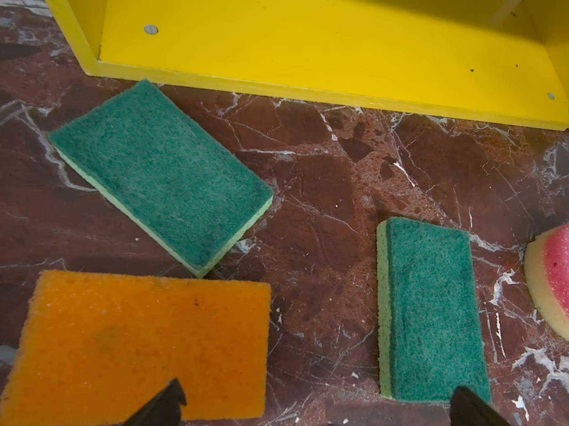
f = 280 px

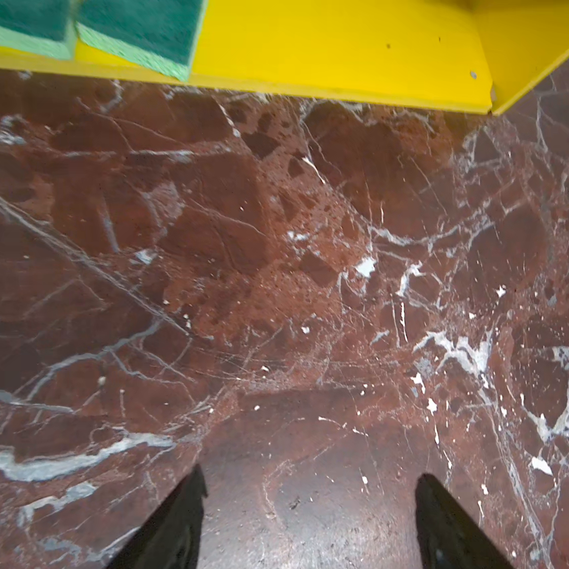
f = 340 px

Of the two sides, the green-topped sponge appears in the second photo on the left.
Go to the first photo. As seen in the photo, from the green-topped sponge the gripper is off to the left.
